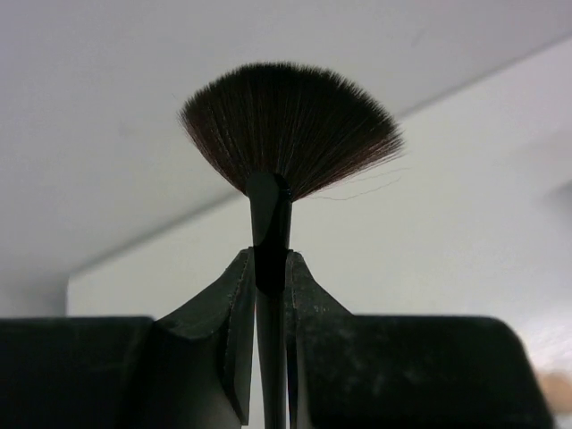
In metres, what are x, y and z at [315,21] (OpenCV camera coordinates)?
(0.030, -0.225, 0.406)

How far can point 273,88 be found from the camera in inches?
4.85

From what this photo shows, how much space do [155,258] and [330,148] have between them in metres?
0.523

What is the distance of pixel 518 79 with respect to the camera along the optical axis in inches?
21.57

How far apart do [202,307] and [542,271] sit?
461mm

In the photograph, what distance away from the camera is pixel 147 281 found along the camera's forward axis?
22.27 inches

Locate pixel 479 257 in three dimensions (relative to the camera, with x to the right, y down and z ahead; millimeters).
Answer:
(240, 54, 439)

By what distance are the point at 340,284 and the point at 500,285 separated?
0.630 feet

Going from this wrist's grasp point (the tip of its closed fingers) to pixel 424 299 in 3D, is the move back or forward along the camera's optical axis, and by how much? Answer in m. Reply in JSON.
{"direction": "forward", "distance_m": 0.284}

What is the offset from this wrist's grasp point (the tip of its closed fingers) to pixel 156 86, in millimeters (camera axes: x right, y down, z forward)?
(-148, -169, 257)

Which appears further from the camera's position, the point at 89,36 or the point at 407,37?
the point at 407,37

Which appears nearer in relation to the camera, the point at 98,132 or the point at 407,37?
the point at 98,132

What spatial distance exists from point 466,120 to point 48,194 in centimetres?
61.8

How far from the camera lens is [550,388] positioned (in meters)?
0.349

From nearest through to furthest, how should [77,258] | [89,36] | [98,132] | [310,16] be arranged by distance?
1. [89,36]
2. [310,16]
3. [98,132]
4. [77,258]

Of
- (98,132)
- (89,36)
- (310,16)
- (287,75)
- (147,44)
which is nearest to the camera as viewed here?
(287,75)

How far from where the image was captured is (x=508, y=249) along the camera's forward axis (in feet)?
1.423

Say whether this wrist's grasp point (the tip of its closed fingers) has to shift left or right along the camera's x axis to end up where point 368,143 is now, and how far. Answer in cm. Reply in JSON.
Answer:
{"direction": "right", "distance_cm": 3.5}

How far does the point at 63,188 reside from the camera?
474 mm

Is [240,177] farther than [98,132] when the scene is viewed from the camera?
No

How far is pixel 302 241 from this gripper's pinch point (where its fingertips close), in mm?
372

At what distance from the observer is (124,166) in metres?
0.481

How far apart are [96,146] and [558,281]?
0.583 meters

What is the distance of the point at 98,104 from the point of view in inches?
15.77

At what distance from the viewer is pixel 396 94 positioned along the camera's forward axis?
0.530 meters

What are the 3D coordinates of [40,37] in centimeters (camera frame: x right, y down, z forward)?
(-23.8, -17.0, 33.2)

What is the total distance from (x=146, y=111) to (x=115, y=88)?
42mm
